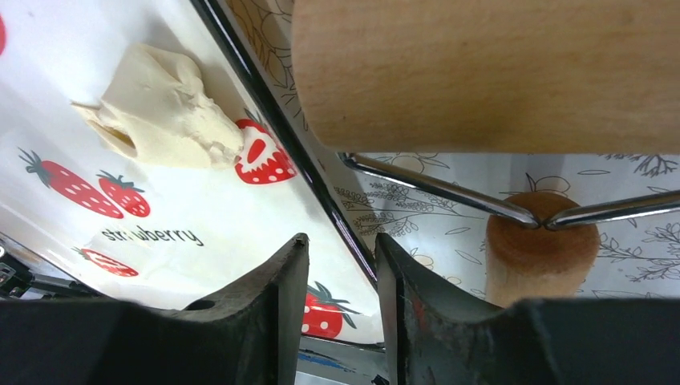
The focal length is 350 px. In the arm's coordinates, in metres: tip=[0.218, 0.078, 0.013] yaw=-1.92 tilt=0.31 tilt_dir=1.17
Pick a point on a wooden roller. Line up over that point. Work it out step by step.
Wooden roller: pixel (431, 75)
Spot straight below the gripper: (349, 218)
Gap right in the image ≈ 0.026 m
Gap up in the image ≈ 0.097 m
Image right, in the arm's axes = (cos(yaw), sin(yaw)) = (cos(-1.92), sin(-1.92)) = (-0.342, -0.940)
Image up, in the arm's axes = (-sin(yaw), cos(yaw)) = (0.940, -0.342)
Move = gap right × image right + gap up × image up = 0.026 × (-0.342, -0.940) + 0.097 × (0.940, -0.342) = (0.082, -0.058) m
Goal = tip + move = (0.218, 0.078) + (0.082, -0.058) = (0.300, 0.020) m
Length of the move = √(0.082² + (-0.058)²) = 0.100 m
Lined up already (within 0.02 m)? 0.100 ≥ 0.02, so no
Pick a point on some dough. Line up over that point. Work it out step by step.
Dough: pixel (156, 119)
Spot straight below the gripper: (349, 218)
Gap right in the image ≈ -0.055 m
Gap up in the image ≈ 0.059 m
Image right, in the arm's axes = (cos(yaw), sin(yaw)) = (cos(-1.92), sin(-1.92)) = (-0.342, -0.940)
Image up, in the arm's axes = (-sin(yaw), cos(yaw)) = (0.940, -0.342)
Move = gap right × image right + gap up × image up = -0.055 × (-0.342, -0.940) + 0.059 × (0.940, -0.342) = (0.074, 0.032) m
Goal = tip + move = (0.218, 0.078) + (0.074, 0.032) = (0.292, 0.110) m
Length of the move = √(0.074² + 0.032²) = 0.081 m
Lined up already (within 0.02 m)? 0.081 ≥ 0.02, so no
